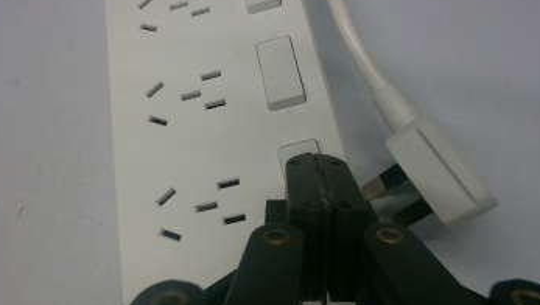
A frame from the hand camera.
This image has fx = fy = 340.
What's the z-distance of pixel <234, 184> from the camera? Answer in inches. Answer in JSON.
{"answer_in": 4.7}
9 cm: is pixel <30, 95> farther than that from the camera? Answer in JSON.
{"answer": true}
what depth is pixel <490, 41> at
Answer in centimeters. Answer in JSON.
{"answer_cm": 14.3}
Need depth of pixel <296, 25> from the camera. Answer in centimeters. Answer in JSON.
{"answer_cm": 13.3}
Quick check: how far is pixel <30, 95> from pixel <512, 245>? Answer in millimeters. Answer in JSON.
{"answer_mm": 230}
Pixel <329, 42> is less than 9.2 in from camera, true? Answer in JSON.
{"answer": true}
